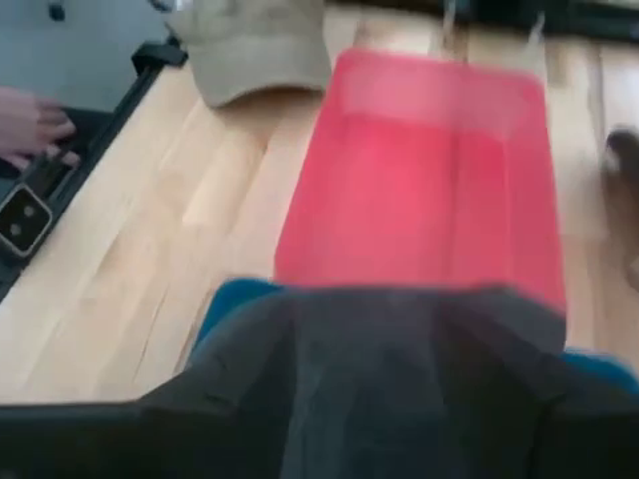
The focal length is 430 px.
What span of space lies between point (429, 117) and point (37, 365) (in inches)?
15.78

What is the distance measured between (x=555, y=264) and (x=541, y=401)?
25.9 cm

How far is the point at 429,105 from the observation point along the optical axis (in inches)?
16.82

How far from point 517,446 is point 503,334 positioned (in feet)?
0.069

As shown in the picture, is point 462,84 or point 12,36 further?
point 12,36

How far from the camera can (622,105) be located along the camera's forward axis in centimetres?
46.7

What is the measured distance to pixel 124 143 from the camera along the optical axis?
425mm

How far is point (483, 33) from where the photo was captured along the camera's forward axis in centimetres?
53.5

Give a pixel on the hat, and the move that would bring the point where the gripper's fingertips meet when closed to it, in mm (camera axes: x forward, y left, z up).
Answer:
(254,51), offset (328, 78, 210)

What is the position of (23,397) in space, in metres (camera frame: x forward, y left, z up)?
(0.295, 0.203, -0.108)

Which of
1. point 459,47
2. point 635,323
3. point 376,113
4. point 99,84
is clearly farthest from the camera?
point 99,84

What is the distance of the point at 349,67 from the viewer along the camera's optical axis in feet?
1.337

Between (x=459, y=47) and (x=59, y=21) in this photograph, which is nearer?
(x=459, y=47)

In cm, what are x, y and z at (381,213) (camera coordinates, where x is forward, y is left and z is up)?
(38.1, -5.5, 2.3)

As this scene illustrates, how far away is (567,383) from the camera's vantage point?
0.063 metres

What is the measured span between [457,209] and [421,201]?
0.033 m

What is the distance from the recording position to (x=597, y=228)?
1.239 ft

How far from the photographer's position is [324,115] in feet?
1.175
